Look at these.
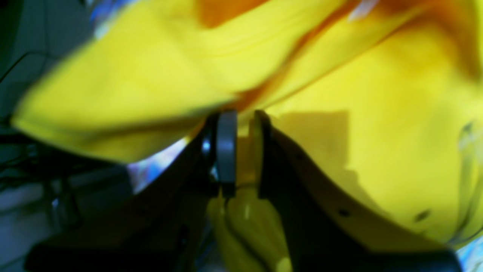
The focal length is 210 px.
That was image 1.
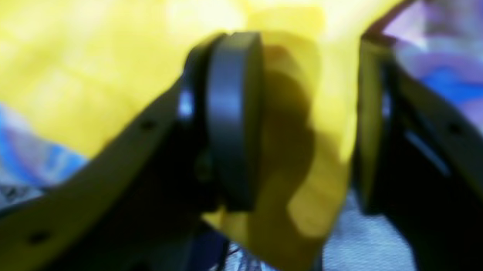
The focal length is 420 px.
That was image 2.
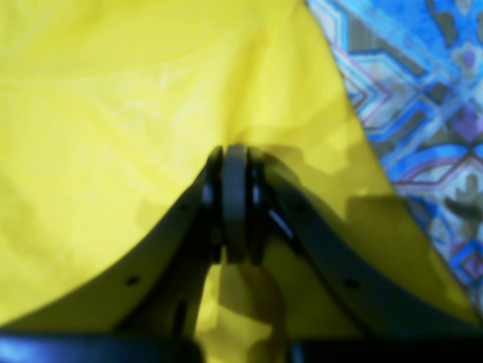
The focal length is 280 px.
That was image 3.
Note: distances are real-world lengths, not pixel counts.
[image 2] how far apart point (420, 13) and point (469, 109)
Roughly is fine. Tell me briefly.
Close to 1 in.
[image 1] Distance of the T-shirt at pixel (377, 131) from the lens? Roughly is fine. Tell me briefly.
Approximately 5 in.
